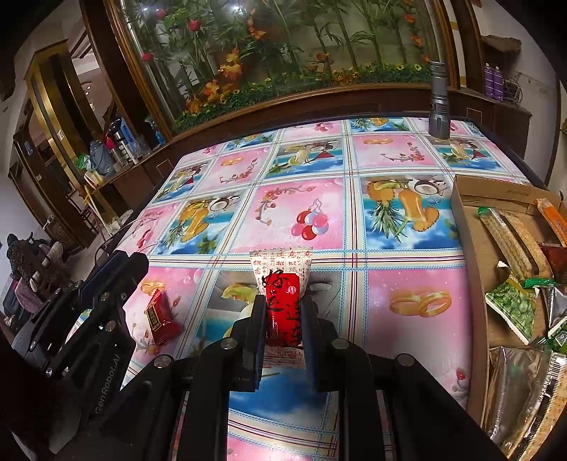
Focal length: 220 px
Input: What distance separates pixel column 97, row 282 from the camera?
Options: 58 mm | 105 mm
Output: 105 mm
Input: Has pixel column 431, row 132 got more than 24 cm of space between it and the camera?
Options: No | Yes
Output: Yes
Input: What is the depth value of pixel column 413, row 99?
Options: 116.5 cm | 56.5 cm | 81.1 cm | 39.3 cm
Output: 81.1 cm
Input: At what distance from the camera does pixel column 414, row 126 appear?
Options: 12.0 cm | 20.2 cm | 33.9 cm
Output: 33.9 cm
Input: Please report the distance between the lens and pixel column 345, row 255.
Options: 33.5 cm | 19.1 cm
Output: 19.1 cm
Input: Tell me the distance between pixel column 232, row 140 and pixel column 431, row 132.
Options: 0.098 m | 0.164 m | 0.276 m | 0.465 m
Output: 0.465 m
